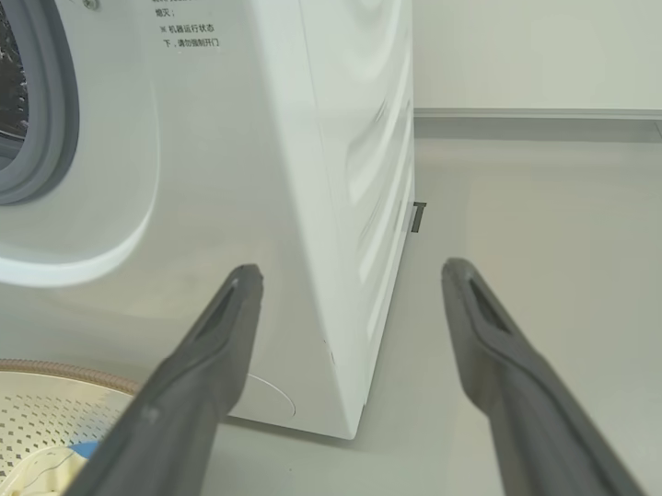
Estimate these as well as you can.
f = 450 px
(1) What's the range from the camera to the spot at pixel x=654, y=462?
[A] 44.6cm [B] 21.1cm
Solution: [A]
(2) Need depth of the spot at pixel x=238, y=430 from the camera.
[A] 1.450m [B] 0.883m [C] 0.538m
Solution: [C]
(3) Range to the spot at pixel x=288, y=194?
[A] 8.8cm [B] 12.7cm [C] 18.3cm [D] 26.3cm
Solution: [D]
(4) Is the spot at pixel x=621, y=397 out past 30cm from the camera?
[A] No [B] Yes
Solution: [B]
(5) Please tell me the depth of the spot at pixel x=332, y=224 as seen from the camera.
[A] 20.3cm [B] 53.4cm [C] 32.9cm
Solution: [C]
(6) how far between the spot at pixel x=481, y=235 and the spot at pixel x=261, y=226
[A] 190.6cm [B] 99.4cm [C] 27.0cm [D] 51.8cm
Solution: [D]
